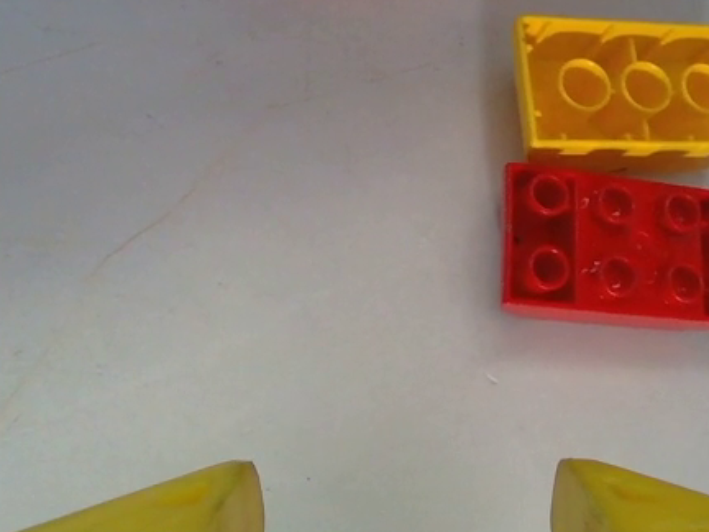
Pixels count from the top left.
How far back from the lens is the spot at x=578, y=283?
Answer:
13.5 cm
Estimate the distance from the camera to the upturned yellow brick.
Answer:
14.7 cm
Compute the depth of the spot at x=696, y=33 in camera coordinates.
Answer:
14.9 cm
